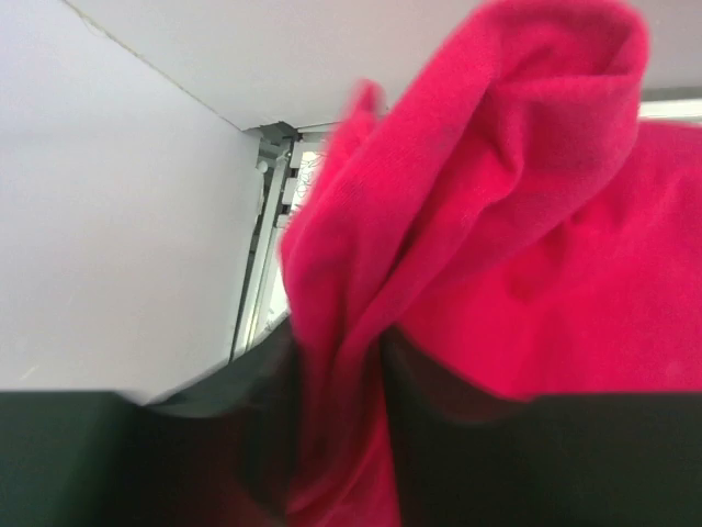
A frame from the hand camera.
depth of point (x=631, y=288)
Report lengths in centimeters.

16.6

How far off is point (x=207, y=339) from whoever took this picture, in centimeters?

33.5

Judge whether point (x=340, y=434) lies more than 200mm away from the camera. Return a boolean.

false

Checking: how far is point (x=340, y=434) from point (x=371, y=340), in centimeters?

2.6

